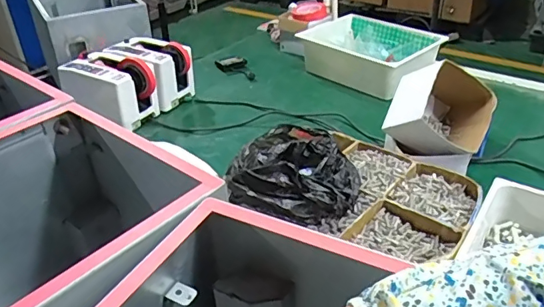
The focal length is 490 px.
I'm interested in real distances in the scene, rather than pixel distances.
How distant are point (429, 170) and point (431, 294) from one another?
545 millimetres

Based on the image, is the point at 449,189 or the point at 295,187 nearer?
the point at 295,187

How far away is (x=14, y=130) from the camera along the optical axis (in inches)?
24.46

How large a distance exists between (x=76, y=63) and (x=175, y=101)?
0.823 feet

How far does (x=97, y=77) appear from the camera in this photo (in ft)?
3.632

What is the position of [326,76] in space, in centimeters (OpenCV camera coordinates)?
(15.6, -22.1, 140.6)

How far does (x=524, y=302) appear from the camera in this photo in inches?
12.38

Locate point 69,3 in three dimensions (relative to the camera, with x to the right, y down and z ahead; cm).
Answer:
(-71.7, -53.3, 173.3)

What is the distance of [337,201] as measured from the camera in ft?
2.404

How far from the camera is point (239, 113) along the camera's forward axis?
1240 millimetres

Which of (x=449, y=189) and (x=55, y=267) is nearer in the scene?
(x=55, y=267)

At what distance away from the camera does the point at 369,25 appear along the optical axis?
1.457 m

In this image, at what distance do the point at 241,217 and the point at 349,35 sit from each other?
3.277 ft

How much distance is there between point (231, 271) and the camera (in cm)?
52.6

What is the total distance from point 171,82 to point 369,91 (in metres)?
0.529

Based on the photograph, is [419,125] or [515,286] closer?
[515,286]

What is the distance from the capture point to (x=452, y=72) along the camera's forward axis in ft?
2.839

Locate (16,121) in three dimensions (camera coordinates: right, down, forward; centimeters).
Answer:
(-32.5, -4.1, 62.1)

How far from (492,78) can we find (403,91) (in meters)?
0.644

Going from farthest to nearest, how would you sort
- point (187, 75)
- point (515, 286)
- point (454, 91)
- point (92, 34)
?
point (92, 34), point (187, 75), point (454, 91), point (515, 286)

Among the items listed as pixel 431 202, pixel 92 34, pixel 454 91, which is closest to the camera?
pixel 431 202

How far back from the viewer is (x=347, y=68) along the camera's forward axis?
4.328 ft
